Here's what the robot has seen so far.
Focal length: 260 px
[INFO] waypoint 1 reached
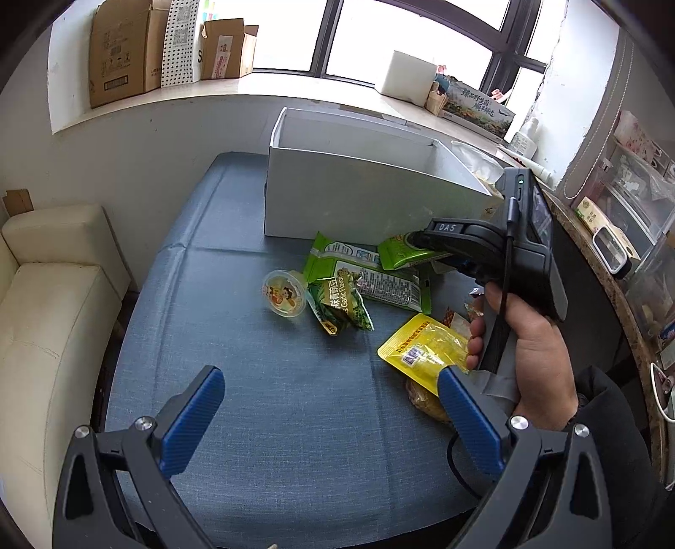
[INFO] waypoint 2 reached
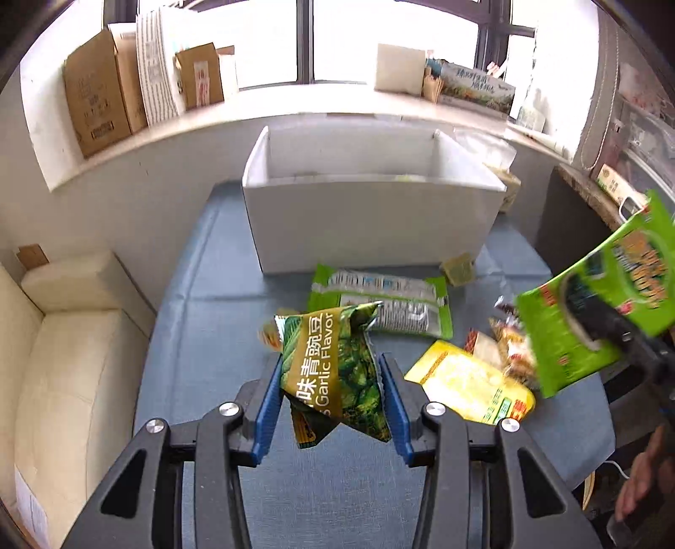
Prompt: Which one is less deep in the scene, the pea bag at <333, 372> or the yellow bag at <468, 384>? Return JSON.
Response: {"answer": "pea bag"}

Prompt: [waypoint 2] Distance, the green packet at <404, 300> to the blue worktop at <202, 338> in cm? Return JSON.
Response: {"answer_cm": 21.6}

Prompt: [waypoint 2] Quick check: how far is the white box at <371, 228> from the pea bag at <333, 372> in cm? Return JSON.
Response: {"answer_cm": 19.8}

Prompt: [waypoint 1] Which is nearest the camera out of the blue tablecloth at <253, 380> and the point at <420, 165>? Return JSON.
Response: {"answer": "blue tablecloth at <253, 380>"}

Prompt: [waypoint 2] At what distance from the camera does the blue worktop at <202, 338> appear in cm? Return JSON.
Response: {"answer_cm": 24.6}

